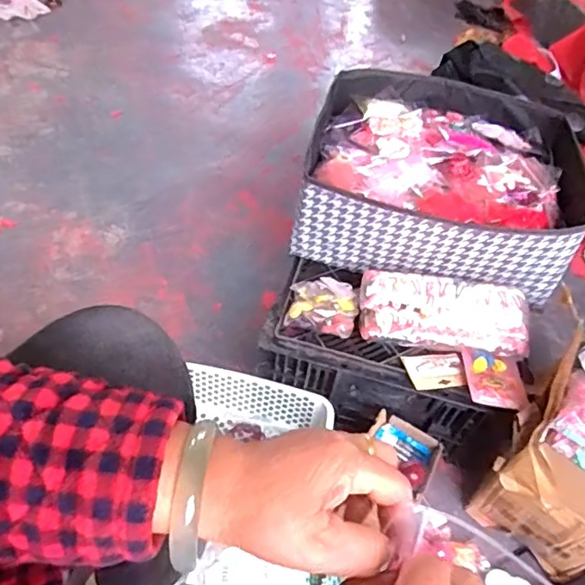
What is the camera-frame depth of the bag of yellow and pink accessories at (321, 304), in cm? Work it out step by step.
Edges: (293, 298), (358, 312)
Physical size parallel to the image plane ≈ 9.6 cm
Size in pixels = √((358 − 293)² + (312 − 298)²) = 66 px
Focal length ≈ 560 px
Depth = focal length × physical size / size in pixels = 560 × 9.6 / 66 = 81.5 cm
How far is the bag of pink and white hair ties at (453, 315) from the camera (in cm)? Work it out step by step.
Edges: (359, 303), (528, 324)
Physical size parallel to the image plane ≈ 23.8 cm
Size in pixels = √((528 − 359)² + (324 − 303)²) = 170 px
Depth = focal length × physical size / size in pixels = 560 × 23.8 / 170 = 78.4 cm
